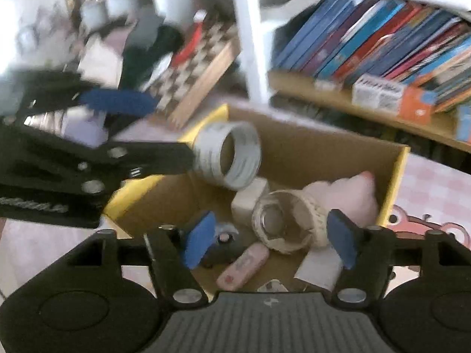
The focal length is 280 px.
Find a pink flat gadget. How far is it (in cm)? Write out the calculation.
Pixel: (243, 266)
Edges: (235, 260), (252, 277)
Span in the image = √((252 - 235)² + (277 - 260)²) = 24 px
Actual span ≈ 2.6 cm
Distance = focal length · actual span / span in the image = 280 · 2.6 / 24 = 30.3 cm
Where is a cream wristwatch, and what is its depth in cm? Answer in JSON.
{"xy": [285, 221], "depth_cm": 34.4}
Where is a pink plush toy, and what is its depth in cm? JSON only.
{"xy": [349, 195], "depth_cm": 28.3}
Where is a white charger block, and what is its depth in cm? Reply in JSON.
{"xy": [249, 198], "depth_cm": 33.8}
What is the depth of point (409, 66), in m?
0.438
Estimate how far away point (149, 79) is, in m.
0.611
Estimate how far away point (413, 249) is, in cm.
7.6
